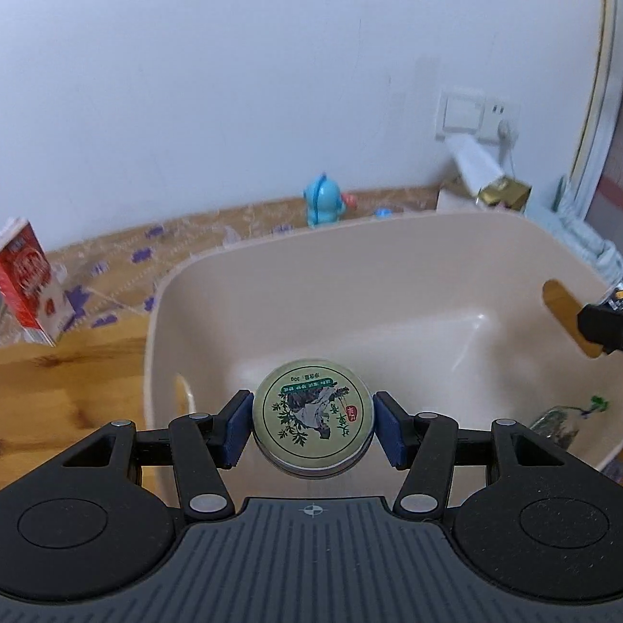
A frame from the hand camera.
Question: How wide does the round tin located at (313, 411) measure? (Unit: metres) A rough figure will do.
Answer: 0.04 metres

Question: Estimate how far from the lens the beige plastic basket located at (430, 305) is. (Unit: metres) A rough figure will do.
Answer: 0.31 metres

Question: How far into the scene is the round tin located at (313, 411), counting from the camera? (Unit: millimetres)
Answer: 130 millimetres

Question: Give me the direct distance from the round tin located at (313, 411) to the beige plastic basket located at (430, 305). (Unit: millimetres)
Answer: 214 millimetres

